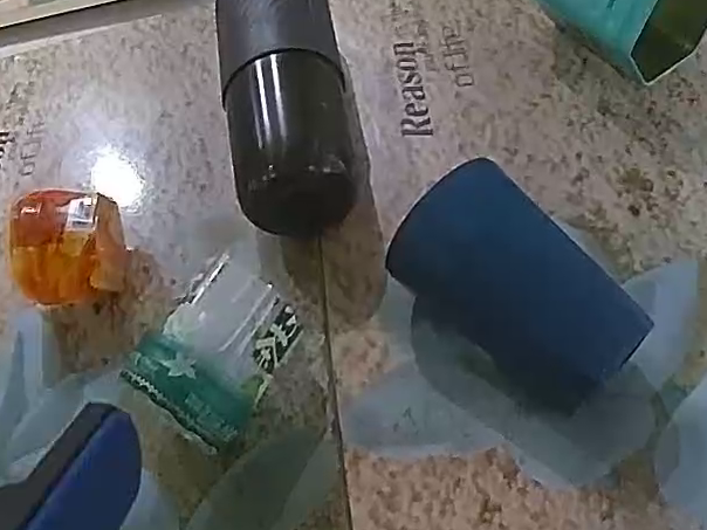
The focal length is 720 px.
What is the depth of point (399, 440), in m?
0.33
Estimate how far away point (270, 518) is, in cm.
31.2
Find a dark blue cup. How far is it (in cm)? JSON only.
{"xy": [480, 254], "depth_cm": 31.6}
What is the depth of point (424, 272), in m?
0.33
